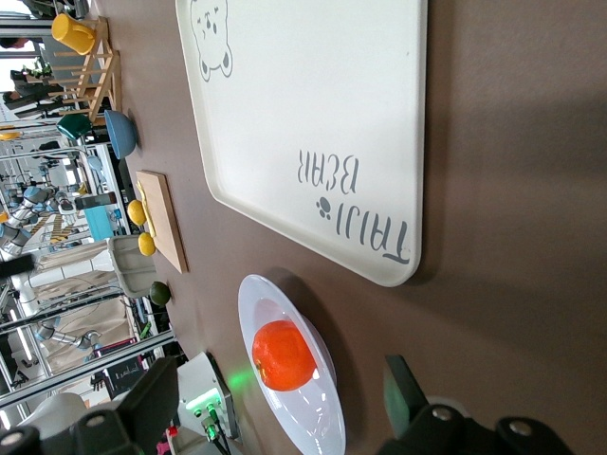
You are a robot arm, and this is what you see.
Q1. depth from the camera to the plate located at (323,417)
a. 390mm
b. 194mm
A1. a. 390mm

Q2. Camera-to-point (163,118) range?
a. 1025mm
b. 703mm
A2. b. 703mm

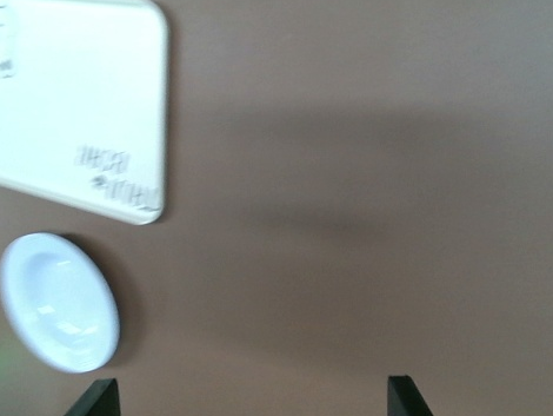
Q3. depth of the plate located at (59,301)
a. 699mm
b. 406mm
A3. a. 699mm

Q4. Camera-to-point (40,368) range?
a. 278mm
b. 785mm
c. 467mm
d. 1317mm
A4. b. 785mm

